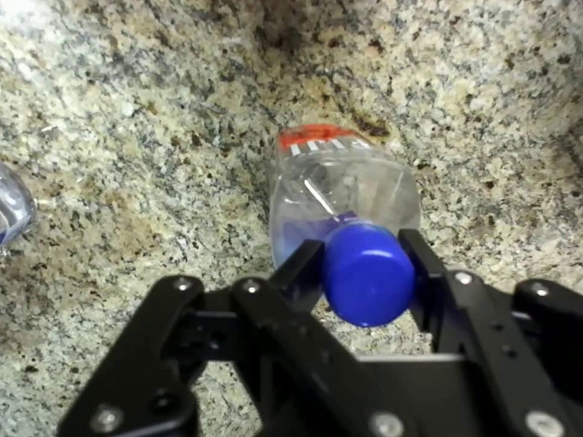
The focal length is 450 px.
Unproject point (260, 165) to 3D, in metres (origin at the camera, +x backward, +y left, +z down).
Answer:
(-0.336, 0.023, -0.040)

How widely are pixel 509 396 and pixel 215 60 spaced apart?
28.4cm

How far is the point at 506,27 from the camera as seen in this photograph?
11.69 inches

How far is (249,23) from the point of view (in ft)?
0.98

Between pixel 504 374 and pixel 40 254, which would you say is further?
pixel 40 254

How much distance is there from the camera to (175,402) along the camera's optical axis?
0.275 feet

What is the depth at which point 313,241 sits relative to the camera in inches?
6.13

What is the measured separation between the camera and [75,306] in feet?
1.27

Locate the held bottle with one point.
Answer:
[349,182]

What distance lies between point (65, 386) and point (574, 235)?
46.7 cm

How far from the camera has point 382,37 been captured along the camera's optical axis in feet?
0.98

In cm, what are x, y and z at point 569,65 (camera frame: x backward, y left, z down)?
(-30.5, -18.6, -10.3)

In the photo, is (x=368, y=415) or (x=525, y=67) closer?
(x=368, y=415)

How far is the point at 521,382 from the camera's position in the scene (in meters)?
0.08

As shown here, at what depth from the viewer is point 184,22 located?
298 mm

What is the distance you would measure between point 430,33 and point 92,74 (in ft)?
0.77

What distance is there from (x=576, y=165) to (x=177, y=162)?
294mm

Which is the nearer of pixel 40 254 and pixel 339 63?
pixel 339 63
